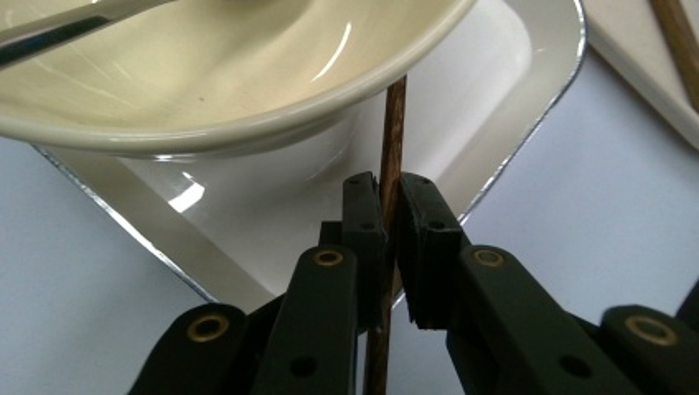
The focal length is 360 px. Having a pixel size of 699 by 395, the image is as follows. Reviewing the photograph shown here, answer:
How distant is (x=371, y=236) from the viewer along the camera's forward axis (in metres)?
0.08

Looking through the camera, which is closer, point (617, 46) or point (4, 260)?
point (4, 260)

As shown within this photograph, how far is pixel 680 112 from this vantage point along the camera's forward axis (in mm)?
129

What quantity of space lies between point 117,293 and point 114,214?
0.03 metres

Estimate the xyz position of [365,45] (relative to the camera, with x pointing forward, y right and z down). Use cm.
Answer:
(10.6, 0.5, -4.5)

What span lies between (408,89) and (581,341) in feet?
0.30

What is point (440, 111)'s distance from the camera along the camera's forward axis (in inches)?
4.78

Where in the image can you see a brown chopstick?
[393,137]

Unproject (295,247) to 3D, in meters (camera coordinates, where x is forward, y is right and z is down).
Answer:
(0.113, -0.017, 0.016)

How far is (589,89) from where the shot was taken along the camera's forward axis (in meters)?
0.14

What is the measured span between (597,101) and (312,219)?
0.385 ft

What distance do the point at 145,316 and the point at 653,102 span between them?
19.1 cm

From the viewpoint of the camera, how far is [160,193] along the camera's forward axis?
110mm

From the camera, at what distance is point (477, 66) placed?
0.12 meters

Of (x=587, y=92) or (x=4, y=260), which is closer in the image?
(x=4, y=260)

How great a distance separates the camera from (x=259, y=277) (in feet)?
0.36

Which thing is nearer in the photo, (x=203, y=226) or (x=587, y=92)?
(x=203, y=226)

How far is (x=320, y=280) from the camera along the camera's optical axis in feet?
0.21
